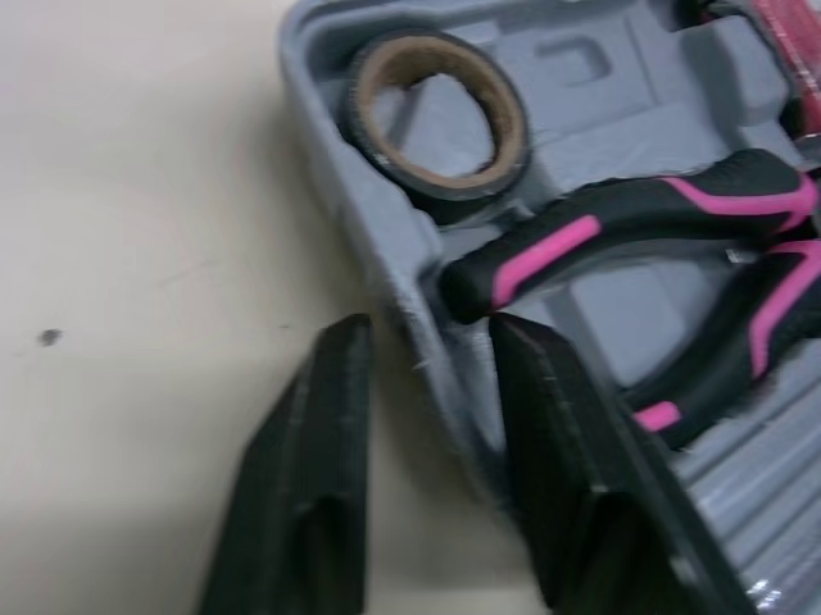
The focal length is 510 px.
Q1. Say the depth of the pink bit strip at (x=580, y=231). (in cm) Reply in plain English.
A1. About 10.1 centimetres.

Q2. To pick up the black tape roll, how wide is it across in cm? Reply in plain English.
A2. Something like 4.0 centimetres.

Q3. Please give distance of the black tape roll at (x=400, y=58) from the pink bit strip at (x=580, y=231). (in cm) Reply in plain English.
A3. approx 5.0 centimetres

Q4. Let me know the depth of the black tape roll. (in cm) Reply in plain English.
A4. Around 10.1 centimetres.

